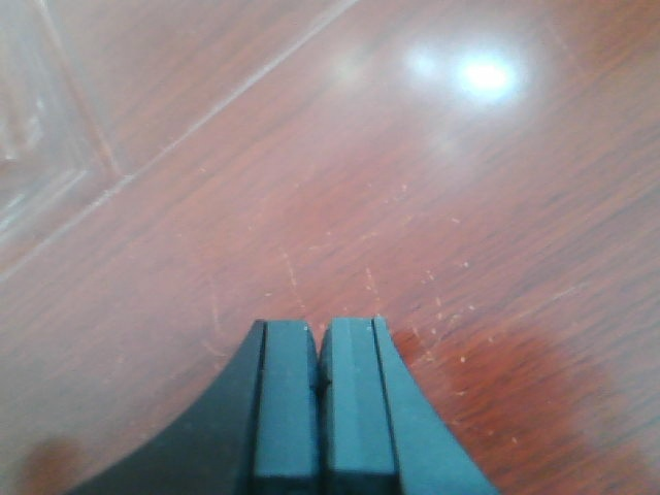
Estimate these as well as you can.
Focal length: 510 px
The photo places the brown door at (392, 175) at a depth of 16.9 centimeters.
The camera is separated from the surface at (563, 225) by 14.9 centimeters.
The z-distance from the camera to the surface at (110, 374) is 18.2 centimeters.
The brown door at (392, 175) and the surface at (505, 23) sit about 6.3 centimeters from each other.
When the surface at (613, 210) and the surface at (505, 23) are compared by distance to the camera, the closer is the surface at (613, 210).
